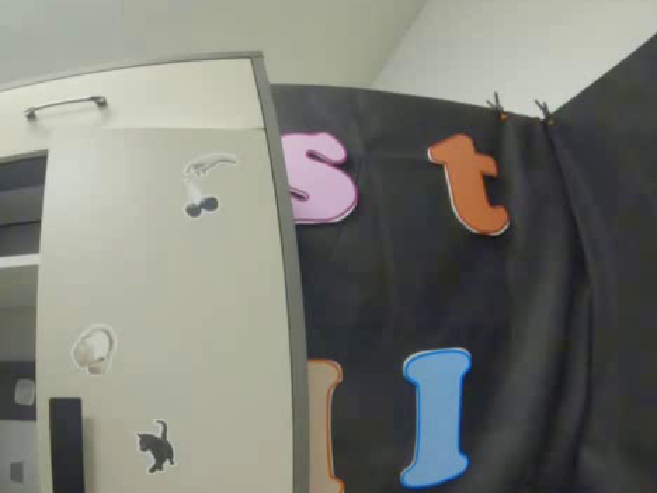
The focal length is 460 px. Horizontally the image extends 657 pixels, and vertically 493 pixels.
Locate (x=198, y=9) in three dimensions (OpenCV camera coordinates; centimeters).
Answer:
(-49.0, -134.3, 187.2)

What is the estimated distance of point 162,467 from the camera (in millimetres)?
360

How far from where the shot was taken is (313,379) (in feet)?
2.637

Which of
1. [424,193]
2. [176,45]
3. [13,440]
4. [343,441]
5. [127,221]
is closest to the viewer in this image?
[127,221]

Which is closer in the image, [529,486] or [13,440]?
[13,440]

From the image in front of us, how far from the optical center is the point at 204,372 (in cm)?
40.8

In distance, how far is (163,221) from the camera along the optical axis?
1.501 ft

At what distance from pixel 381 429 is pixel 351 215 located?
1.578 feet

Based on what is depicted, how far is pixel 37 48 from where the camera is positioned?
1.728 m

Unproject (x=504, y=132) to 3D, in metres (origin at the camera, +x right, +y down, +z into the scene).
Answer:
(0.509, -0.365, 1.160)

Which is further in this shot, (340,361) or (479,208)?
(479,208)

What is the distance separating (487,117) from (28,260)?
1180 millimetres

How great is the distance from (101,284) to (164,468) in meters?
0.225

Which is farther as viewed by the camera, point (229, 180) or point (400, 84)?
point (400, 84)

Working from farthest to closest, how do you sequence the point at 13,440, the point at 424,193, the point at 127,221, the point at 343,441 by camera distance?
the point at 424,193, the point at 343,441, the point at 13,440, the point at 127,221

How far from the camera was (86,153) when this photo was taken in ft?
1.541

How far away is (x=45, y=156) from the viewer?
49.8cm

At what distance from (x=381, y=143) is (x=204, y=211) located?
66.3 centimetres

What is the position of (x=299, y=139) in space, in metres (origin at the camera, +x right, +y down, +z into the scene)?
(-0.051, -0.270, 0.988)

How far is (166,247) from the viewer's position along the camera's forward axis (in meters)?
0.447

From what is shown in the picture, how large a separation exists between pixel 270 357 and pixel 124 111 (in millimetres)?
405

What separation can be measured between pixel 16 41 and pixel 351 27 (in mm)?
1695

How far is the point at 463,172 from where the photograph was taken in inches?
41.68
